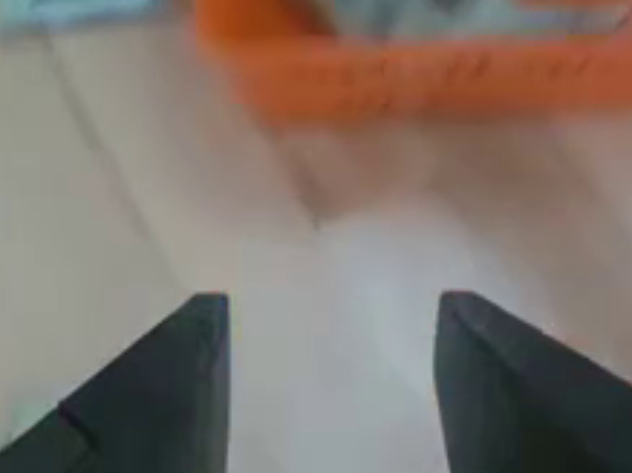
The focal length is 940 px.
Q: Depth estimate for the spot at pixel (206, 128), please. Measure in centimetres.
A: 28.7 centimetres
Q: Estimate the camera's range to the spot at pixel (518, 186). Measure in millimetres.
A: 288 millimetres
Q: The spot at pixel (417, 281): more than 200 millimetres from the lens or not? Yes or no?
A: yes
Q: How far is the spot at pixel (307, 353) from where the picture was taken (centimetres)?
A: 26.4 centimetres
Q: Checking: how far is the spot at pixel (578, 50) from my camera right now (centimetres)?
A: 24.3 centimetres
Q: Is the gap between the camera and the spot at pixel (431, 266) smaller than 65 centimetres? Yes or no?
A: yes
